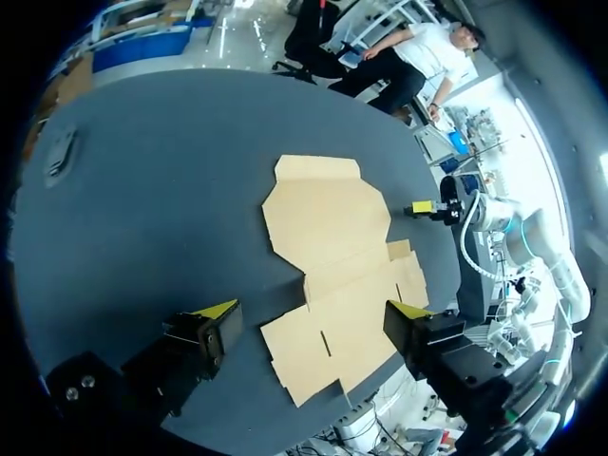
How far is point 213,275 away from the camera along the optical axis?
208 millimetres

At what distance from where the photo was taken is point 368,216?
1.213 ft

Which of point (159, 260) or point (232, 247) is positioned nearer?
point (159, 260)

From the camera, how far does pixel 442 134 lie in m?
1.180

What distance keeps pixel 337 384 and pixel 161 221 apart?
33.9 cm

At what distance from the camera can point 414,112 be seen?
1.059 meters

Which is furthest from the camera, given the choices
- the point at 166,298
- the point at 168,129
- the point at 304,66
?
the point at 304,66

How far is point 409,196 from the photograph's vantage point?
49.2cm

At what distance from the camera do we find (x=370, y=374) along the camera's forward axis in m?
0.286

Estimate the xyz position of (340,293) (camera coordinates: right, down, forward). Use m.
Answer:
(0.042, 0.089, 0.296)

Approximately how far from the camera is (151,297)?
16.0 centimetres

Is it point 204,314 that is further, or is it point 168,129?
point 168,129

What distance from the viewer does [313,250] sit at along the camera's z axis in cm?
28.7

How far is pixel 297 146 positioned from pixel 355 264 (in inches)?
8.84

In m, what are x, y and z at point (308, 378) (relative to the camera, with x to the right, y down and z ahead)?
(-0.007, 0.203, 0.230)

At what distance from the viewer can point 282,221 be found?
0.884ft

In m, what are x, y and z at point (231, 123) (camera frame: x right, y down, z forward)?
(-0.131, -0.179, 0.264)

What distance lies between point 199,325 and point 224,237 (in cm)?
17.5

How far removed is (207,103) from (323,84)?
1.899 meters

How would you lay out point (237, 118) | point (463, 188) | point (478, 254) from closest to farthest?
1. point (237, 118)
2. point (463, 188)
3. point (478, 254)

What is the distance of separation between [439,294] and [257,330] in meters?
0.504

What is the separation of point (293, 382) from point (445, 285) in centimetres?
52.5

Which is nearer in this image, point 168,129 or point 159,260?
point 159,260
